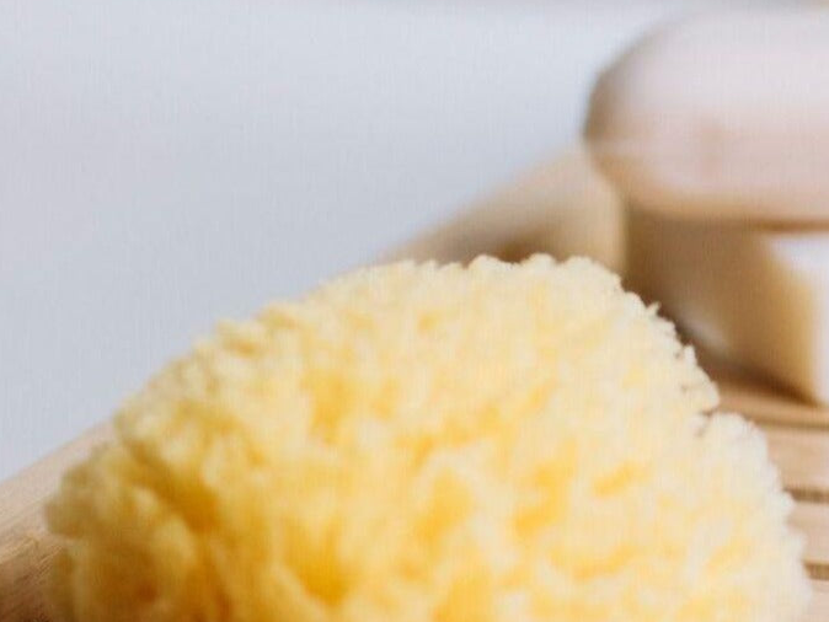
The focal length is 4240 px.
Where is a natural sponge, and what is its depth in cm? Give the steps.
Position in the image: (437, 513)
Endpoints: (54, 502), (795, 537)
Size in pixels = √((795 - 54)² + (537 - 502)²) = 742 px
Real size ≈ 10.3 cm
Distance from the camera = focal length × real size / size in pixels = 4240 × 10.3 / 742 = 58.9 cm
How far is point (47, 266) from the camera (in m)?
0.878
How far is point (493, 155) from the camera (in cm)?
96.4
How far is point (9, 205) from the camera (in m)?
0.923
